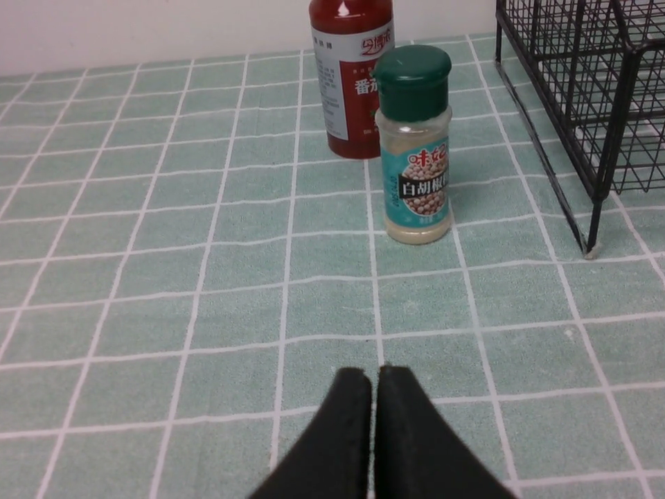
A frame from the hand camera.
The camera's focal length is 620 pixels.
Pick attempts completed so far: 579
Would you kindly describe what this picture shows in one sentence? A small seasoning shaker with a green cap and a red bottle stand on a pale green tiled surface beside a black wire basket, with a dark gripper at the bottom edge.
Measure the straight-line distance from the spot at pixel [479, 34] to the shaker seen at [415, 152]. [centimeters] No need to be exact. 29
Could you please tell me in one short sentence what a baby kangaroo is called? A baby kangaroo is called a joey.
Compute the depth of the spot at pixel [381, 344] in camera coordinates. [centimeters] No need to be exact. 30
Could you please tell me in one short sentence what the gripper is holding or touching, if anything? The gripper isn't holding anything.
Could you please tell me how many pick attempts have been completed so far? So far, 579 pick attempts have been completed.
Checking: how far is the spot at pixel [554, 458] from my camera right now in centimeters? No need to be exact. 25
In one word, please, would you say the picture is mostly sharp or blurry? Sharp
